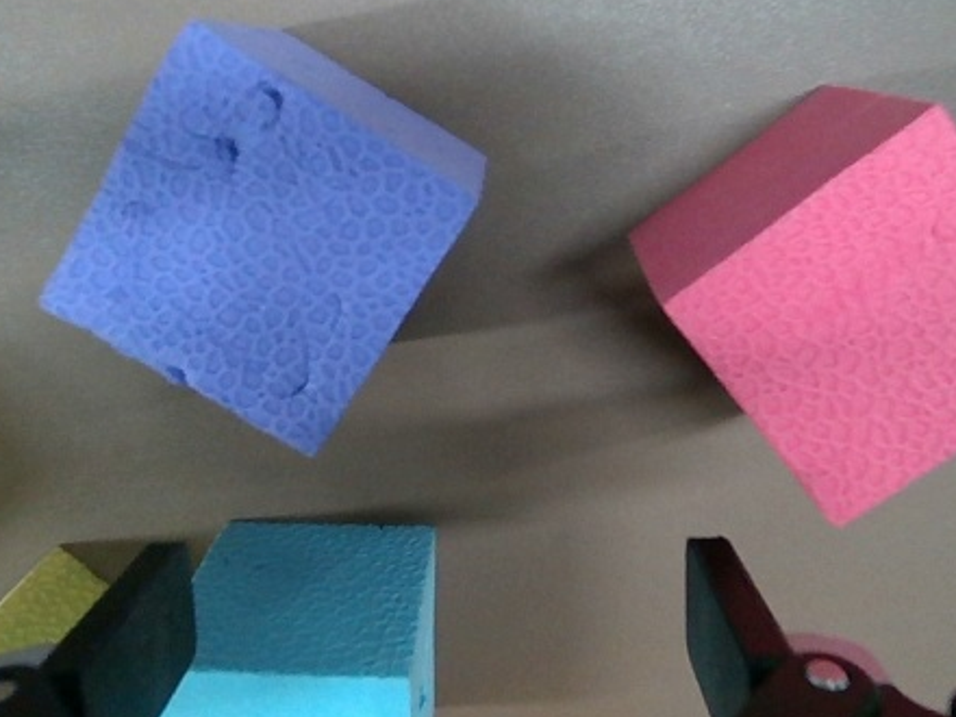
In the tool frame, the blue cube at (266,231) is offset from the fingertips by 1.2 in to the left, 2.5 in up and 0.3 in back.
The straight-line distance between the gripper tips and the pink cube at (850,274) is 3.7 in.
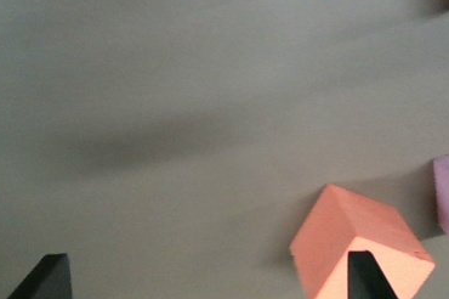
The straight-line distance between the gripper tips and the orange block at (345,220) is 5.8 in.
